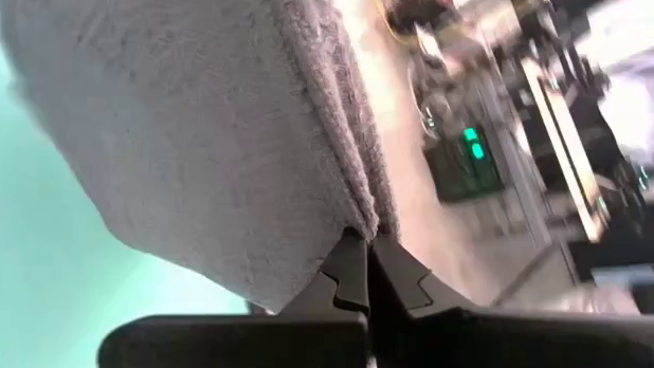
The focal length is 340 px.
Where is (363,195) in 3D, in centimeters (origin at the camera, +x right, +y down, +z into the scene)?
(1.1, 0.3, 10.3)

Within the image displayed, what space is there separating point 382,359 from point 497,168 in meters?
2.622

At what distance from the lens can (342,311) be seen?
0.059 metres

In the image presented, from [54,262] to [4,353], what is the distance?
0.086 metres

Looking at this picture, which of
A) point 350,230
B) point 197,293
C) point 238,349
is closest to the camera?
point 238,349

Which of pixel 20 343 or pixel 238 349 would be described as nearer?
pixel 238 349

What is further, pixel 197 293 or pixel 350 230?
pixel 197 293

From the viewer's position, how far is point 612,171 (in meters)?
2.143

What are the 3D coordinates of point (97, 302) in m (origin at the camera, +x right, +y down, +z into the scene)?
(-0.251, 0.130, 0.366)

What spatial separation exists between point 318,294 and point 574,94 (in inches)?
112.73

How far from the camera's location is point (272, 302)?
0.516 feet

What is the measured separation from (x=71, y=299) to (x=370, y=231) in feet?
1.285

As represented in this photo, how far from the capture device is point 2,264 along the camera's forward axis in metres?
0.323

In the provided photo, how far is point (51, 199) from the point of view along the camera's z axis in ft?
1.209

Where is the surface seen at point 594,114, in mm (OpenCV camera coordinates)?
(1764, -457, 2242)

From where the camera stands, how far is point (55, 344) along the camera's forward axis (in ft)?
1.084

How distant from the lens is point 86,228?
38.3cm

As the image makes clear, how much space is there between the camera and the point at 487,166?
96.29 inches

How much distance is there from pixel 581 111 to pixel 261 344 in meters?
2.865

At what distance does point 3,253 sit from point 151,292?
5.77 inches

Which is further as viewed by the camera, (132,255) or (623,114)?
(623,114)

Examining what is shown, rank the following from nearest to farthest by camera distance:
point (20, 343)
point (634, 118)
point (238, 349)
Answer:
1. point (238, 349)
2. point (20, 343)
3. point (634, 118)

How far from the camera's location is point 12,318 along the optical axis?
0.315 meters
